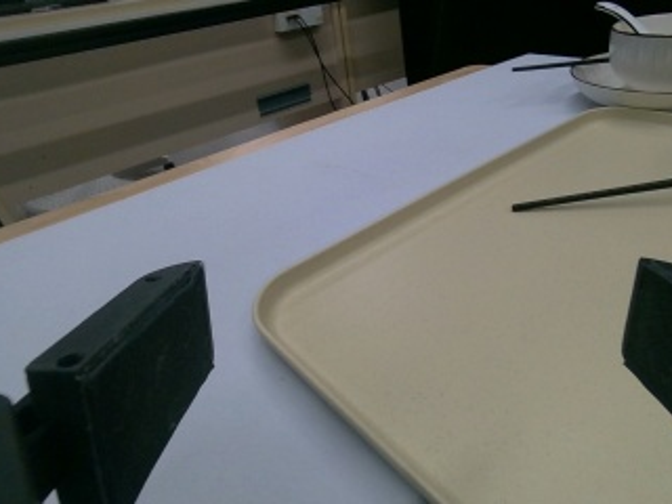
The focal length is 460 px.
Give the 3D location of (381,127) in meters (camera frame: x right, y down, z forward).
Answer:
(0.048, -0.130, 0.473)

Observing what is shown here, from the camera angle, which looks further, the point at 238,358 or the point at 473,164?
the point at 473,164

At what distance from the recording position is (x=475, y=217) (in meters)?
0.290

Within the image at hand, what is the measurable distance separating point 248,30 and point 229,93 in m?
0.190

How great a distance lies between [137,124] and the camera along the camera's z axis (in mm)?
1298

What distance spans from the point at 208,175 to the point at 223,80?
3.523 ft

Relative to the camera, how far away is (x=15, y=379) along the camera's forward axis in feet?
0.768

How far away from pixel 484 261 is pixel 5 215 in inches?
52.55

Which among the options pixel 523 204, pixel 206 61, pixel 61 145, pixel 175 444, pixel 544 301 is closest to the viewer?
pixel 175 444

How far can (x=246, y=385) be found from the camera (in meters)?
0.206

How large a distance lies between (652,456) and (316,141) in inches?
15.23

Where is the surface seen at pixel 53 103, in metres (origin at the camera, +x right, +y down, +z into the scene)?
(-0.696, -0.367, 1.171)

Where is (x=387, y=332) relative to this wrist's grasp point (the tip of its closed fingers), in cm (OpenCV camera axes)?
(0.7, 3.1, 10.4)

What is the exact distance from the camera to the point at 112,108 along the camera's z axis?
1.248 meters

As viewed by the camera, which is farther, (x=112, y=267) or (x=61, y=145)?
(x=61, y=145)

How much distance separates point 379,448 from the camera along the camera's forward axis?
0.520ft

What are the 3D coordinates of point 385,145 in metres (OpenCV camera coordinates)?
(0.047, -0.100, 0.426)

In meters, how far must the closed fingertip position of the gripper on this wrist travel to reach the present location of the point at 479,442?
0.086

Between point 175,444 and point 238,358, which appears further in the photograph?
point 238,358

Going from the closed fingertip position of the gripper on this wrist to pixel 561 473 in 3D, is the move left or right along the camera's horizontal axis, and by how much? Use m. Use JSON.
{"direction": "right", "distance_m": 0.058}

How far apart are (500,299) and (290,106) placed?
1.433 m

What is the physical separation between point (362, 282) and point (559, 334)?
0.341 ft

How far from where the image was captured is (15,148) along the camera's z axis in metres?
1.167

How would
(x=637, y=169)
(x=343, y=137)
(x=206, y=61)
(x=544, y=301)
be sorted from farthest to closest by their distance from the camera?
(x=206, y=61) > (x=343, y=137) > (x=637, y=169) > (x=544, y=301)

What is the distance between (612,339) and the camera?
0.190m

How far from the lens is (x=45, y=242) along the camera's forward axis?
362 millimetres

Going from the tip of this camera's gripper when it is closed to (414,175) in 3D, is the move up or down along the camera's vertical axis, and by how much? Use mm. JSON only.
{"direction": "up", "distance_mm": 69}
